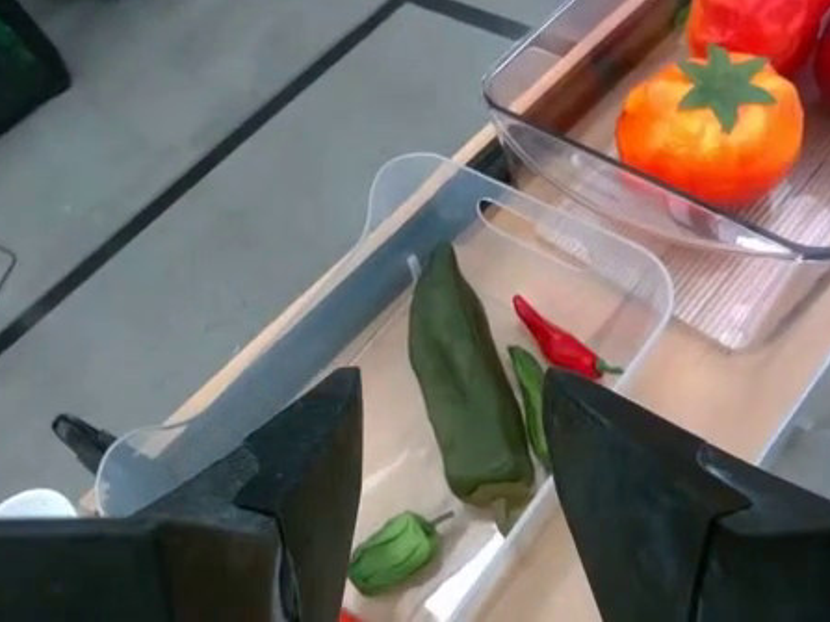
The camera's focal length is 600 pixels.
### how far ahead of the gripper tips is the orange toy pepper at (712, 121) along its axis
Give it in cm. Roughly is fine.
18 cm

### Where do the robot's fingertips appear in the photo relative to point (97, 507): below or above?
Above

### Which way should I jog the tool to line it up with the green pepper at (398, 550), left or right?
Left

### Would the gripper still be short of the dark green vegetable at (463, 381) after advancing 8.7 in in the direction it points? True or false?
False

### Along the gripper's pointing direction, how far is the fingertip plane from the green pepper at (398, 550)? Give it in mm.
94 mm

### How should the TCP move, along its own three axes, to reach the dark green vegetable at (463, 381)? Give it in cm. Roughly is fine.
2 cm right, 7 cm down and 13 cm forward

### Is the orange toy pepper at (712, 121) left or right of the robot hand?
Right

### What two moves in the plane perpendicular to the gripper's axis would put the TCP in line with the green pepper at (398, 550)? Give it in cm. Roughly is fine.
1 cm left and 12 cm down

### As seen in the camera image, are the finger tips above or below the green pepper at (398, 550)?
Above

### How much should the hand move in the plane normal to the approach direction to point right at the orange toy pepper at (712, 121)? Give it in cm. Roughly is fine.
13 cm right and 4 cm up

